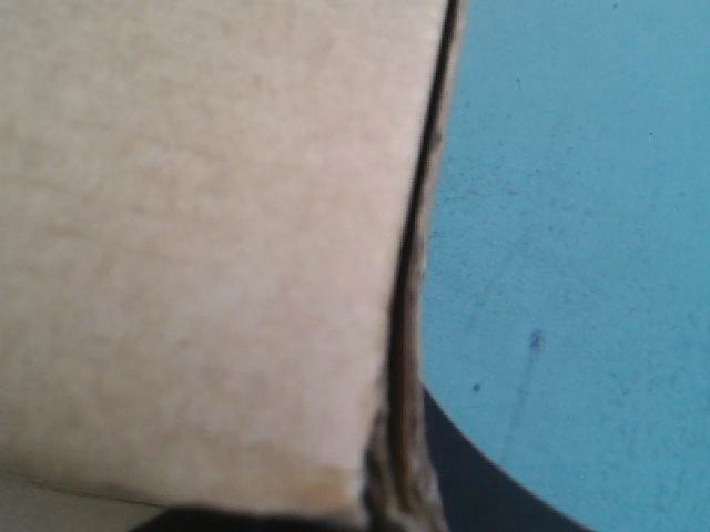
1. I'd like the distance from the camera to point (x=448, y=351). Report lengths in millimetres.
256 millimetres
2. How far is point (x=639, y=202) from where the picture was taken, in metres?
0.295 metres
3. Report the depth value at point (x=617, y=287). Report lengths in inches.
10.9 inches
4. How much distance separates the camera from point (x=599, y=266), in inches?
11.0 inches
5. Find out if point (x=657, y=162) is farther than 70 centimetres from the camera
no
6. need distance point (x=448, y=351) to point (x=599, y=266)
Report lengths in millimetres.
92 millimetres
